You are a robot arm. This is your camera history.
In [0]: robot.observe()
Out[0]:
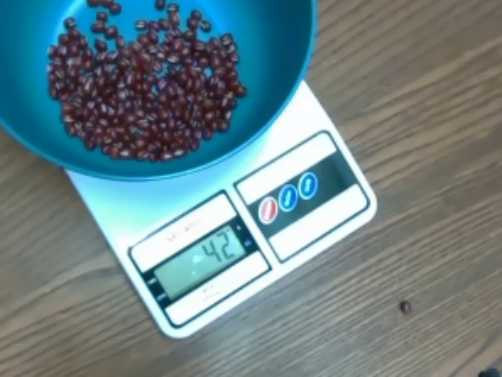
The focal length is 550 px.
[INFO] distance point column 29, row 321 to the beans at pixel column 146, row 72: 0.163 m
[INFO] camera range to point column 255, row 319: 0.334 m
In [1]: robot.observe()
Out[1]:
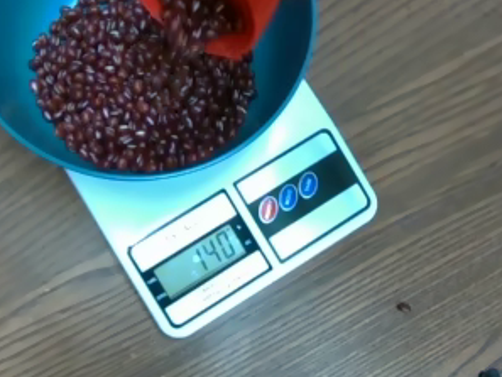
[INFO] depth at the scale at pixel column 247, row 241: 0.324 m
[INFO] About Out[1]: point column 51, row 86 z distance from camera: 0.296 m
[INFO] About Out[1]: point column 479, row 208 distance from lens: 0.367 m
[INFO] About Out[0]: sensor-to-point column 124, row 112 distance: 0.302 m
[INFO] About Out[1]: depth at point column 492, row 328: 0.352 m
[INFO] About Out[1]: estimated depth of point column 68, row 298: 0.320 m
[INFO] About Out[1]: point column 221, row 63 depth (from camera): 0.306 m
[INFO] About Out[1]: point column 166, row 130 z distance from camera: 0.288 m
